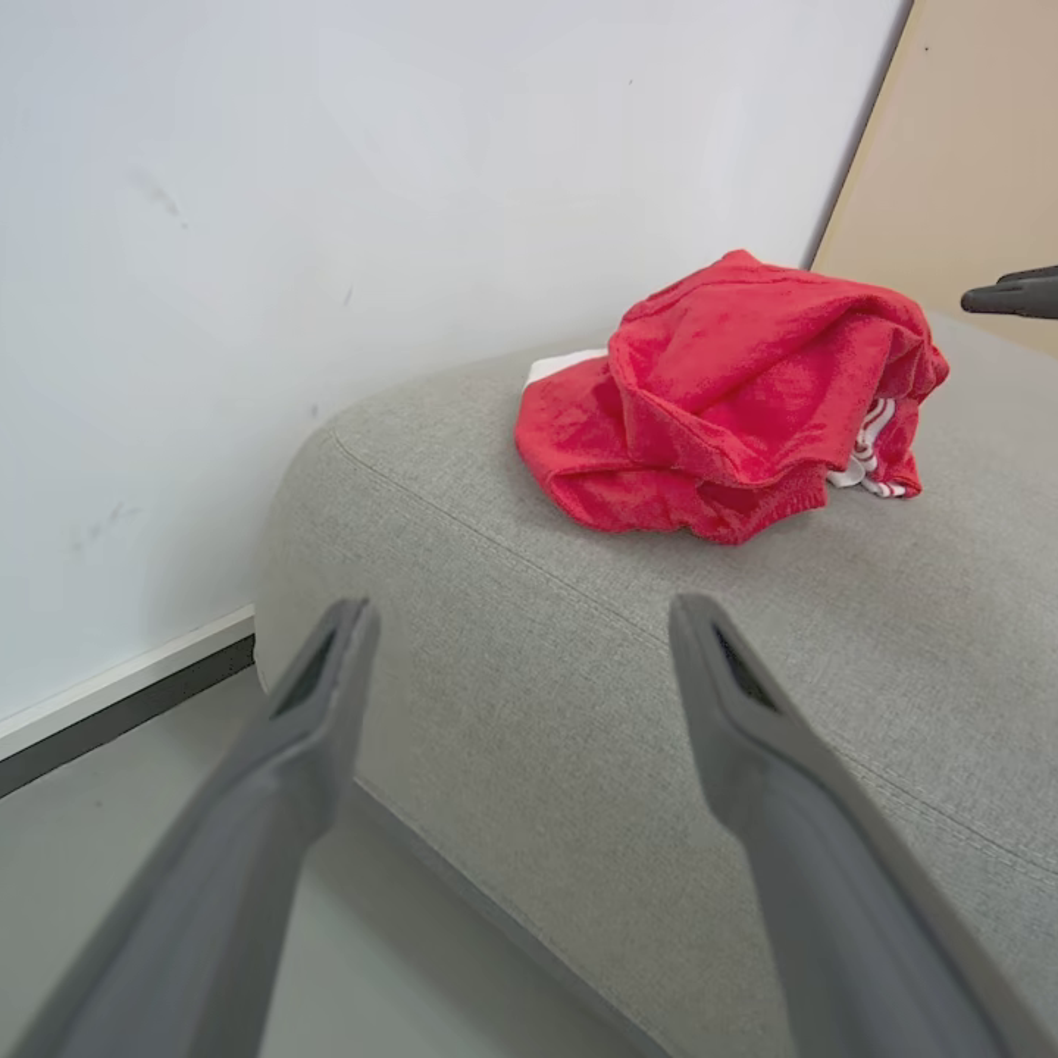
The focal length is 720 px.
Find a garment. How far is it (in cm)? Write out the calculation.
Position in the image: (769, 372)
Edge pixels: (522, 455), (932, 343)
Span in pixels = √((932 − 522)² + (455 − 343)²) = 425 px
Physical span ≈ 21.7 cm
Distance = focal length × physical span ÷ span in pixels = 720 × 21.7 ÷ 425 = 36.8 cm
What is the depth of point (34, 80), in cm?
36.0
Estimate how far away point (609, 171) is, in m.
0.80
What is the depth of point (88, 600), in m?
0.54
